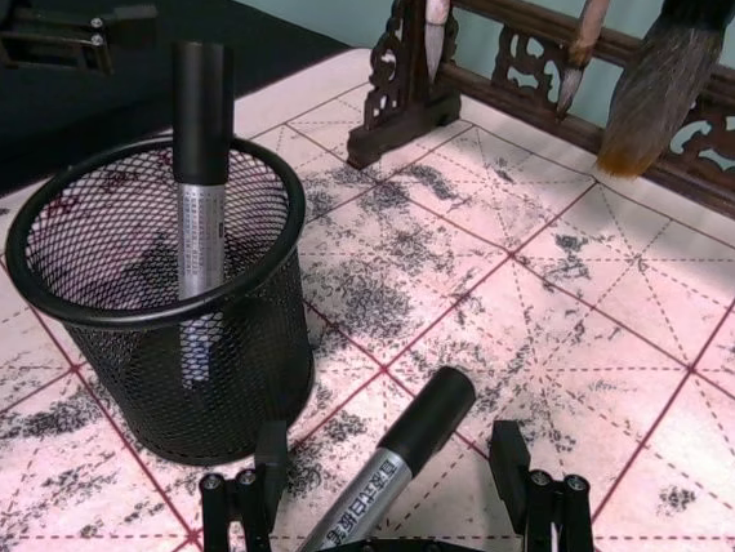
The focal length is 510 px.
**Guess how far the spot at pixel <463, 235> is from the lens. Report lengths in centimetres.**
29.4 cm or so.

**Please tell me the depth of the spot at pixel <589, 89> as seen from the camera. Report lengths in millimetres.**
The spot at pixel <589, 89> sits about 337 mm away.

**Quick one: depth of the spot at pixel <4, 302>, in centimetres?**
Approximately 25.5 cm.

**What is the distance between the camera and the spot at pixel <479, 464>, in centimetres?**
Close to 20.4 cm.

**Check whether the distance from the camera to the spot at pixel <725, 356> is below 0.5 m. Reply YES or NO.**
YES

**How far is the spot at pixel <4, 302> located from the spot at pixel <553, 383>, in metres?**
Estimated: 0.273 m.

